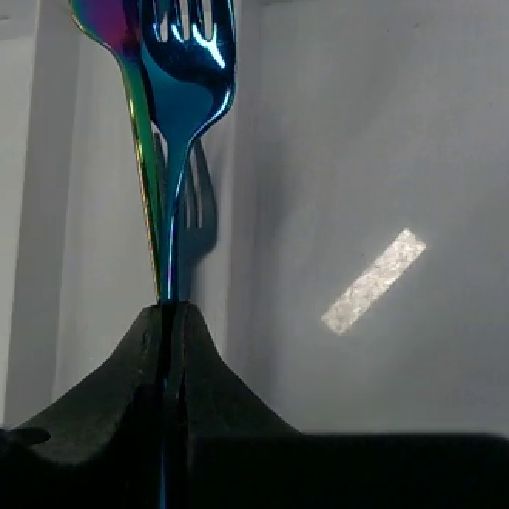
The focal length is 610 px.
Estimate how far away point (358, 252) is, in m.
0.21
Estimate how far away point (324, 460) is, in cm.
3.3
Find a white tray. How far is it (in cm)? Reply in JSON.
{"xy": [412, 113], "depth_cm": 21.0}
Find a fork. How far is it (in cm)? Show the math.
Pixel: (188, 59)
Endpoints: (149, 85), (235, 78)
Size in pixels = sqrt((235 - 149)^2 + (85 - 78)^2) = 86 px
Real size: about 2.0 cm
Depth = focal length * real size / size in pixels = 610 * 2.0 / 86 = 14.2 cm
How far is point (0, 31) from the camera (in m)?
0.27
